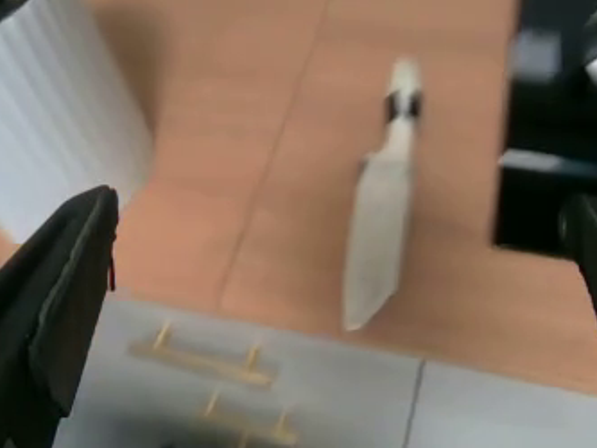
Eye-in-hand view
Determine whether the knife or the brass handle located at [244, 373] is closer to the camera. -> The knife
Straight-line distance, the brass handle located at [244, 373] to the knife located at [377, 241], in inches? Roughly is fine. -> Approximately 9 inches
